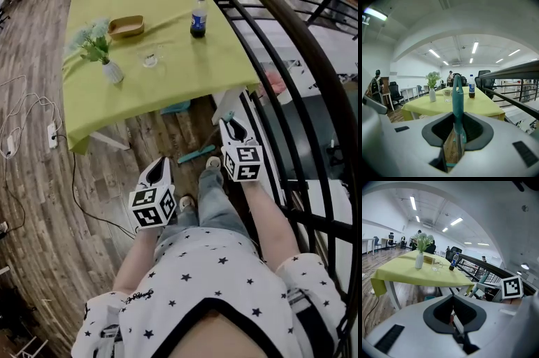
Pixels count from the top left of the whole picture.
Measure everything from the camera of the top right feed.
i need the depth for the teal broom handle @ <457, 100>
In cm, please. 9.1 cm
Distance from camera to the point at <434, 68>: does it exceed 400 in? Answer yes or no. No
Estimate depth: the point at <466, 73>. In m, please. 5.541 m
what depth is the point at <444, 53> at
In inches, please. 160.2 in
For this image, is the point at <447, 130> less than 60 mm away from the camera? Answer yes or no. No
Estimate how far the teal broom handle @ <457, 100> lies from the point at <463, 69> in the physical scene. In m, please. 6.106 m
